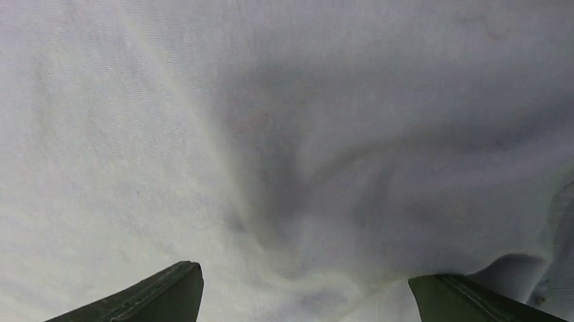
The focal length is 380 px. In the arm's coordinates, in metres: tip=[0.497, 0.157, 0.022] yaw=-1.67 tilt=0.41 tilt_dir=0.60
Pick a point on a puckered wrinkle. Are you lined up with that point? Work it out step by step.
Puckered wrinkle: at (292, 246)
Going straight down, the gripper lands at: (304, 257)
Gap right in the image ≈ -0.005 m
Gap up in the image ≈ 0.002 m
Image right, in the arm's axes = (cos(yaw), sin(yaw)) = (cos(-1.67), sin(-1.67)) = (-0.099, -0.995)
Image up, in the arm's axes = (-sin(yaw), cos(yaw)) = (0.995, -0.099)
Move = gap right × image right + gap up × image up = -0.005 × (-0.099, -0.995) + 0.002 × (0.995, -0.099) = (0.002, 0.005) m
Target = tip + move = (0.497, 0.157) + (0.002, 0.005) = (0.499, 0.162) m
Length of the move = √(0.002² + 0.005²) = 0.005 m
Lined up (within 0.02 m)? 0.005 < 0.02, so yes
